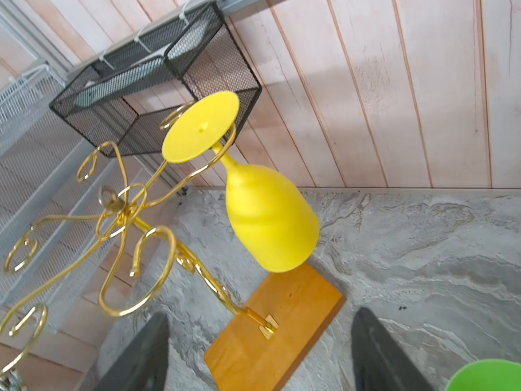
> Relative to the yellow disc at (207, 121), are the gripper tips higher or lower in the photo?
Lower
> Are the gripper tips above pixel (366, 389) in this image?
Yes
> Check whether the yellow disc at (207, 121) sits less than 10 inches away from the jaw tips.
Yes
